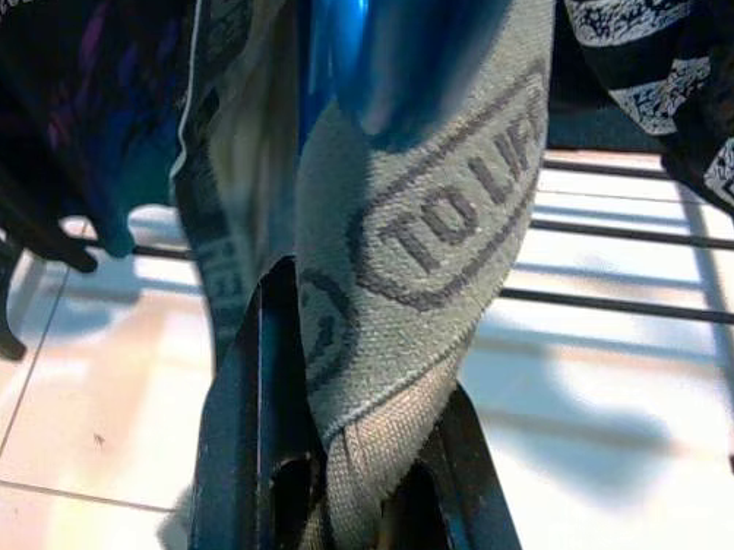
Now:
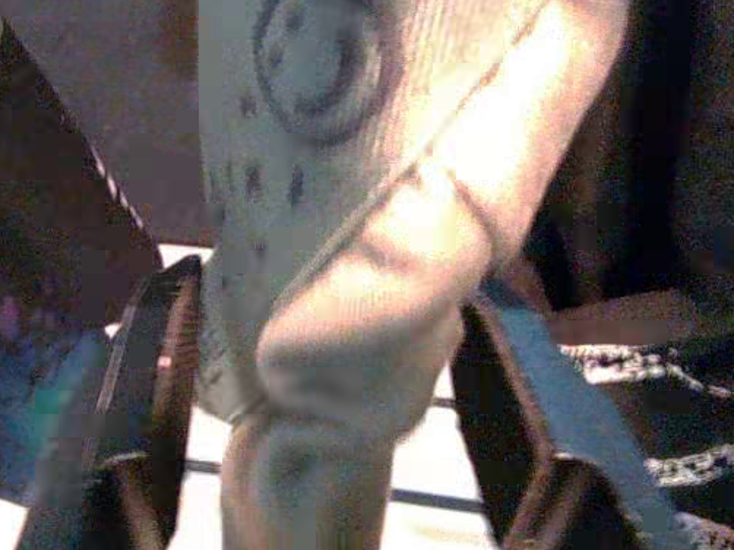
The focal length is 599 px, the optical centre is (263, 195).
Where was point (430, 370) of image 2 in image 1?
on the gripper
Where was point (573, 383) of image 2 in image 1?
on the gripper
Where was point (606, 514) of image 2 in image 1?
on the gripper
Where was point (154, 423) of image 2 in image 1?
on the gripper
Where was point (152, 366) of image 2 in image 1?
on the gripper
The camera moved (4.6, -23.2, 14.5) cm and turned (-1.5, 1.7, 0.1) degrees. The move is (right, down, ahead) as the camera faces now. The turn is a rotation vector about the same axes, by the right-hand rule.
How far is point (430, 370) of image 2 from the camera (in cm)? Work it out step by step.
Match in image 1: it moves with the camera, so can't triangulate
Depth by eye ≈ 7.0 cm
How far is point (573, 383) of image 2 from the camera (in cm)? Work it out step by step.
Match in image 1: it moves with the camera, so can't triangulate
Depth by eye ≈ 7.3 cm
